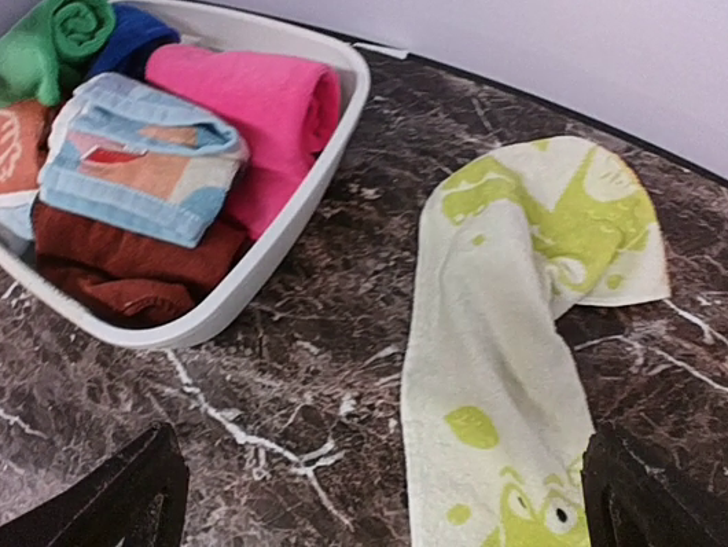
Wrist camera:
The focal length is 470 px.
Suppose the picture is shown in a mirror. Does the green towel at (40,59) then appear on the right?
yes
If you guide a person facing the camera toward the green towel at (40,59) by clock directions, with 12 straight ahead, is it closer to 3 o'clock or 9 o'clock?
3 o'clock
